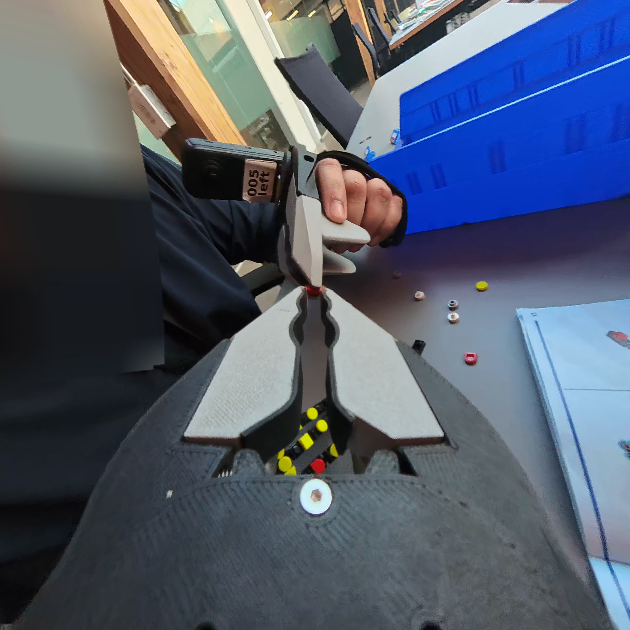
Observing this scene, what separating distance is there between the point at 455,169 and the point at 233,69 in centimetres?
470.9

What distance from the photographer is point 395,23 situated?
445.6cm

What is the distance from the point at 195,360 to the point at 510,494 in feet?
1.06

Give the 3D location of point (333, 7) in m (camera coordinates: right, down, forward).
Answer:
(0.350, -5.807, 4.990)

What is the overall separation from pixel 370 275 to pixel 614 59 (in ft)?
1.08

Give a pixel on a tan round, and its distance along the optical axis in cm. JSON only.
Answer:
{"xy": [419, 296], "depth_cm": 25.0}

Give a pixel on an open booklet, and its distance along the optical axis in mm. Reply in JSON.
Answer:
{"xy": [579, 426], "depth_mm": 125}

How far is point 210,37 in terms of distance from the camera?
326.4 cm

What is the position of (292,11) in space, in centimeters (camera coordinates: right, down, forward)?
(-41.1, -545.8, 476.1)

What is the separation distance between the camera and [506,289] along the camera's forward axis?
0.21 m

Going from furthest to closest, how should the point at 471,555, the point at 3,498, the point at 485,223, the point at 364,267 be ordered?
the point at 364,267 → the point at 485,223 → the point at 3,498 → the point at 471,555

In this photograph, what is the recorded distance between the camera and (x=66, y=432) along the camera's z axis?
212 millimetres

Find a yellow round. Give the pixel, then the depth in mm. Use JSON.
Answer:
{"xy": [481, 286], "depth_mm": 221}

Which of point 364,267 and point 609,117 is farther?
point 364,267

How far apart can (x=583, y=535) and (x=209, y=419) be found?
0.530 ft

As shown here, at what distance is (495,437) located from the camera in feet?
0.21

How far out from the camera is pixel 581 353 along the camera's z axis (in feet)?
0.48

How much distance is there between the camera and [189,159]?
21.3 cm

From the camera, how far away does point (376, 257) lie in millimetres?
331

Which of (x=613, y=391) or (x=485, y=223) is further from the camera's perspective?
(x=485, y=223)
